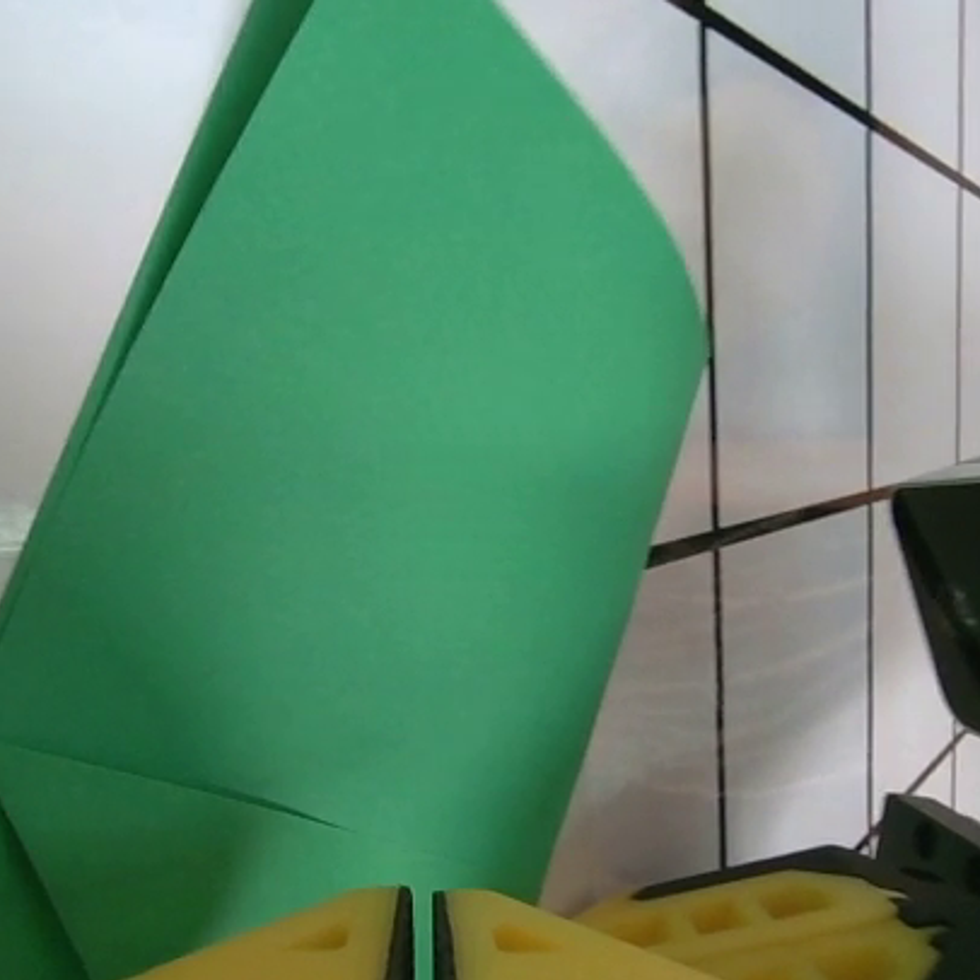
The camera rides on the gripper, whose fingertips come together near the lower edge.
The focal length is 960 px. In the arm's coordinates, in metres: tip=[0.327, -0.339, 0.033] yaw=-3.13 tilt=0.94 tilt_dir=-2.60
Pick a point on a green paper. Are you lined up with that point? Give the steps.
Green paper: at (295, 665)
Spot straight below the gripper: (264, 878)
Offset right in the picture ≈ 0.005 m
Offset up in the picture ≈ 0.025 m
Picture right, in the arm's axes = (cos(yaw), sin(yaw)) = (cos(-3.13), sin(-3.13)) = (-1.000, -0.012)
Picture up, in the arm's axes = (-sin(yaw), cos(yaw)) = (0.012, -1.000)
Move = offset right × picture right + offset up × picture up = 0.005 × (-1.000, -0.012) + 0.025 × (0.012, -1.000) = (-0.005, -0.025) m
Target = tip + move = (0.327, -0.339) + (-0.005, -0.025) = (0.322, -0.364) m
Distance to move = √((-0.005)² + (-0.025)²) = 0.025 m
Lined up (within 0.02 m)? 0.025 ≥ 0.02, so no
